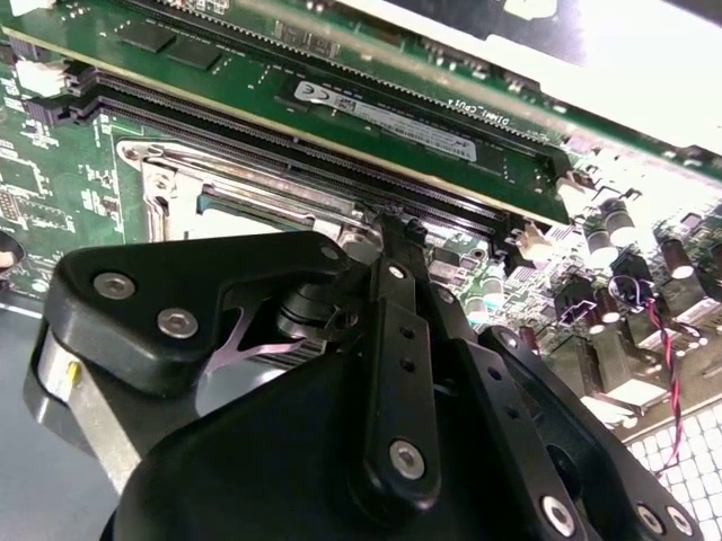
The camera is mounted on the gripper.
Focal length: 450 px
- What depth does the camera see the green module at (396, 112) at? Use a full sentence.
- The picture puts the green module at (396, 112) at a depth of 0.117 meters.
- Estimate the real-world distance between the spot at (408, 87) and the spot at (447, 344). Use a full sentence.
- The spot at (408, 87) and the spot at (447, 344) sit about 0.070 meters from each other.
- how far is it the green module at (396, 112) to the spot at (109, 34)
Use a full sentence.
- Measured point to point, the green module at (396, 112) and the spot at (109, 34) are 0.070 meters apart.
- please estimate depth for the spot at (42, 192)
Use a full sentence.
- As far as I can tell, the spot at (42, 192) is 0.172 meters from the camera.
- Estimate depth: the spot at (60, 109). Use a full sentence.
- The z-distance from the camera to the spot at (60, 109) is 0.123 meters.
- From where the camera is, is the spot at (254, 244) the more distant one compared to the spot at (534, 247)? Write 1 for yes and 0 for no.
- 0
